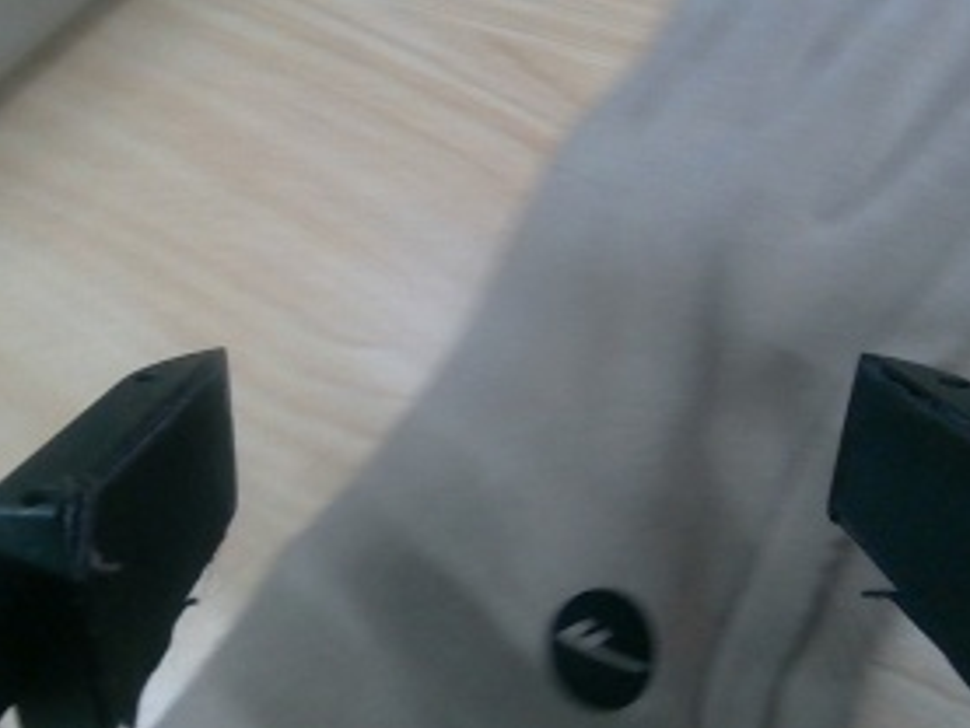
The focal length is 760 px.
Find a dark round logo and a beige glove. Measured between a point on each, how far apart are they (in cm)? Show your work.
Dark round logo: at (600, 631), depth ≈ 11.9 cm
Beige glove: at (796, 215), depth ≈ 16.6 cm
Difference across the image ≈ 9.1 cm
Depth difference = 16.6 − 11.9 = 4.7 cm
Distance = √(difference across the image² + depth difference²) = √(9.1² + 4.7²) = 10.2 cm
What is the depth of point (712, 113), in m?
0.18
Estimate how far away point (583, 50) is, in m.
0.20
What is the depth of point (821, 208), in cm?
16.6
